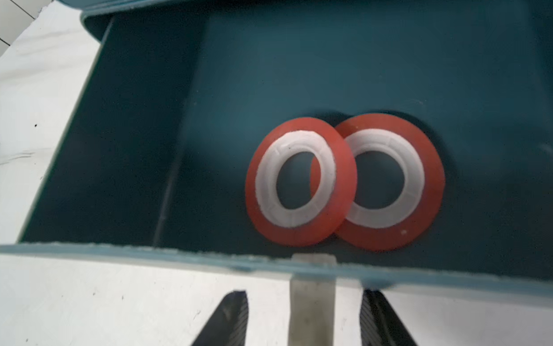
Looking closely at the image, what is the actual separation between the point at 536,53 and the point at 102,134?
18.0cm

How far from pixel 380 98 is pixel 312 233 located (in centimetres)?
6.3

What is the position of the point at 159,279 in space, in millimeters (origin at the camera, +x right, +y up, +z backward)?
(-85, -72, -241)

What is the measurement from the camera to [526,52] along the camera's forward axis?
0.108 m

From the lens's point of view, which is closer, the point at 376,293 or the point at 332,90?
the point at 376,293

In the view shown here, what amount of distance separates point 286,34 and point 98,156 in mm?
102

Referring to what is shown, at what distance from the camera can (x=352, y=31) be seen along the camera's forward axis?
14.0 cm

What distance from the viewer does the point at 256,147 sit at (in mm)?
149

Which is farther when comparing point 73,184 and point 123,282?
point 123,282

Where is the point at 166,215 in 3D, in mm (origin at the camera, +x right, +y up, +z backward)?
(-54, -19, -160)

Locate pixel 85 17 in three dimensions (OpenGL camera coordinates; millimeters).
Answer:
(-76, 58, -121)

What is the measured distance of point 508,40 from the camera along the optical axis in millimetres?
111

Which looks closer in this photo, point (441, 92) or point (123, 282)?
point (441, 92)

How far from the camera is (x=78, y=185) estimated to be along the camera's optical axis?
0.405ft

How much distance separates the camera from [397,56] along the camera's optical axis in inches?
5.10

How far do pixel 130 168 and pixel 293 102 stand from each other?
3.16 inches

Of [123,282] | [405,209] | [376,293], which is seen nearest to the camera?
[376,293]

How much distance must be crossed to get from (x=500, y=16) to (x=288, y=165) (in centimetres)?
11.1

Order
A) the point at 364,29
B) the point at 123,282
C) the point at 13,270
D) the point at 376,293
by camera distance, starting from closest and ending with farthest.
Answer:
the point at 376,293
the point at 364,29
the point at 123,282
the point at 13,270

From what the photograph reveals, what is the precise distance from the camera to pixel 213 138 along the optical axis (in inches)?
6.28

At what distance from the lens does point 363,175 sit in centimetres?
12.8

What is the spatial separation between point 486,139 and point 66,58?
47.4 cm

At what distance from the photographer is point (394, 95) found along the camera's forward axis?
0.419 ft
